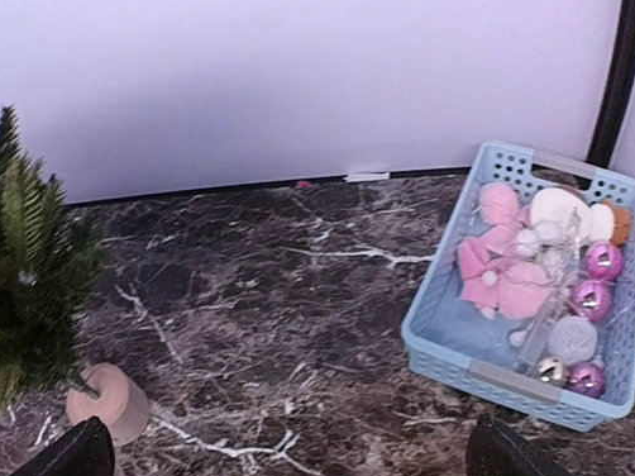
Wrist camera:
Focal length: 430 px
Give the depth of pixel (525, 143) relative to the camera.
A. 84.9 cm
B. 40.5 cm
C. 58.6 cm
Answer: C
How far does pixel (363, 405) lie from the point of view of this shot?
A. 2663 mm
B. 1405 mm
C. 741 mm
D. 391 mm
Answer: D
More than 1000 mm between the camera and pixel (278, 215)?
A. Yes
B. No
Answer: B
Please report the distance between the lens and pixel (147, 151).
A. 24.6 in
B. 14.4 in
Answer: A
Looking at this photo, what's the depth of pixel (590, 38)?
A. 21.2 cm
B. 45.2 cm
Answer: B
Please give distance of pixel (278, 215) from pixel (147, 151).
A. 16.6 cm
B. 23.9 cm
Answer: B
